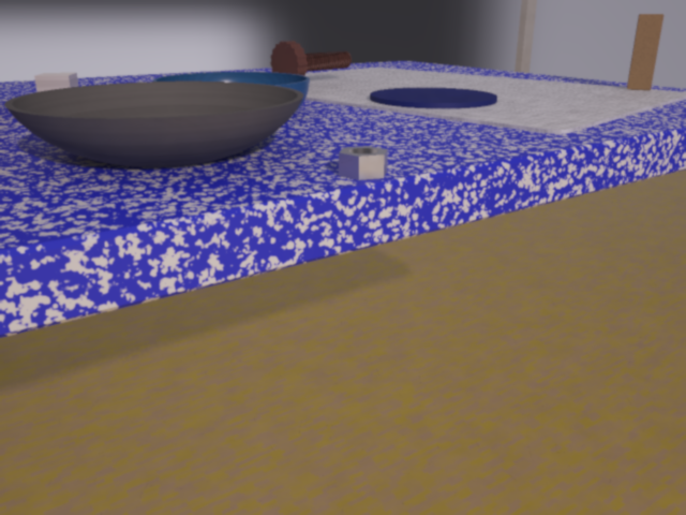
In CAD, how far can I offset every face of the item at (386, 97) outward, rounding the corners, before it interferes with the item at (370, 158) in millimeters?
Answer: around 175 mm
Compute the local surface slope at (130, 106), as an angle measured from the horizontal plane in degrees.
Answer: around 44°
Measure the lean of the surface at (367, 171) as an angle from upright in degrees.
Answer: around 0°
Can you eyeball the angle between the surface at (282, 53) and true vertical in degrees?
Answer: around 0°
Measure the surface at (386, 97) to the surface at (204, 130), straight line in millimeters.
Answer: around 241 mm
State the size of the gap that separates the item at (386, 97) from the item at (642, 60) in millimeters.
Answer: around 144 mm
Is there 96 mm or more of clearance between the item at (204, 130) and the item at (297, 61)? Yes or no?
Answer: yes
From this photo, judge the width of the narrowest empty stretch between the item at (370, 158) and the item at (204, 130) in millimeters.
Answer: around 31 mm
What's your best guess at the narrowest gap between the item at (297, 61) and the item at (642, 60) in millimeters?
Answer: around 248 mm
